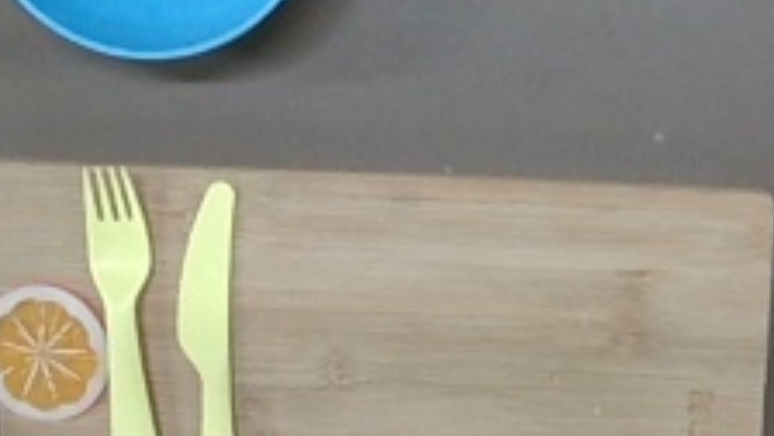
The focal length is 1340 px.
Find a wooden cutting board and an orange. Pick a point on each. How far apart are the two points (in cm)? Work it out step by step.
Wooden cutting board: at (499, 378), depth ≈ 56.3 cm
Orange: at (36, 347), depth ≈ 55.8 cm
Gap in the image plane ≈ 19.4 cm
Depth gap = 56.3 - 55.8 = 0.5 cm
Distance = √(gap in the image plane² + depth gap²) = √(19.4² + 0.5²) = 19.4 cm
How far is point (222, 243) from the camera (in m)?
0.552
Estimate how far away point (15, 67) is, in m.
0.556
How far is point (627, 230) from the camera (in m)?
0.552
